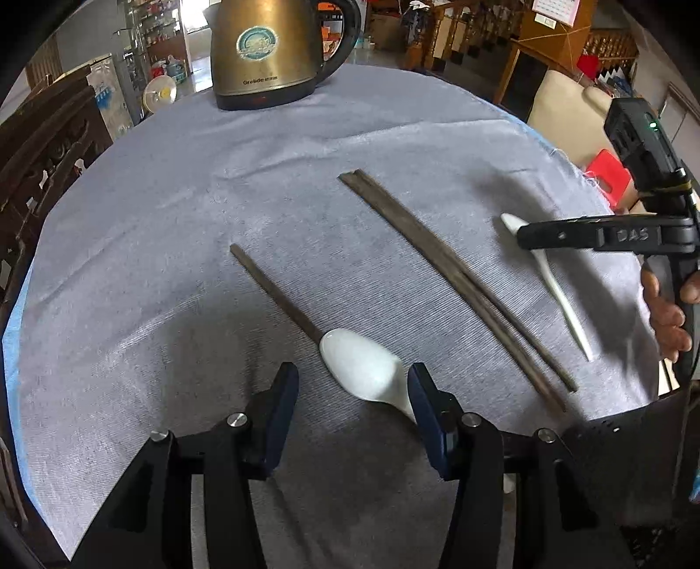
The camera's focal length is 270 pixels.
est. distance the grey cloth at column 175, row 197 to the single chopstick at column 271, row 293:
13.5 cm.
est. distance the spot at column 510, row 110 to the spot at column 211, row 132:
225.6 cm.
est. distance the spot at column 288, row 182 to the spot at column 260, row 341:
12.5 cm.
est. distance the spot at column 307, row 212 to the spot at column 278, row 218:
2.1 cm.
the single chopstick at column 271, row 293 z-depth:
14.6 cm.
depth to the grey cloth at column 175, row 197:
17.9 cm.
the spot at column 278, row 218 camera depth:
17.1 cm.
